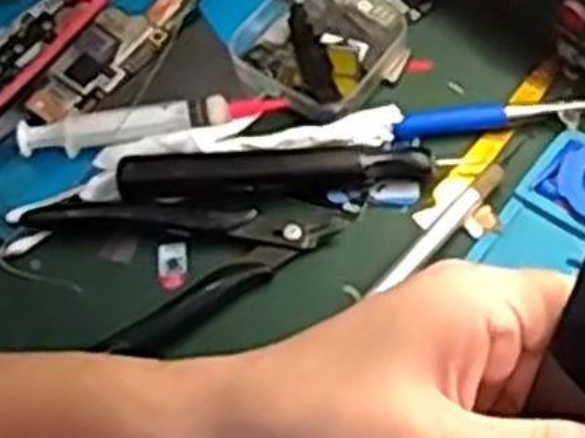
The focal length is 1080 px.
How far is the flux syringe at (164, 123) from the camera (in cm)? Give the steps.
Endpoints: (17, 145), (289, 102)
Physical size ~ 11.3 cm
Apparent size = sqrt((289 - 17)**2 + (145 - 102)**2) = 275 px
Depth = focal length * physical size / apparent size = 1080 * 11.3 / 275 = 44.4 cm
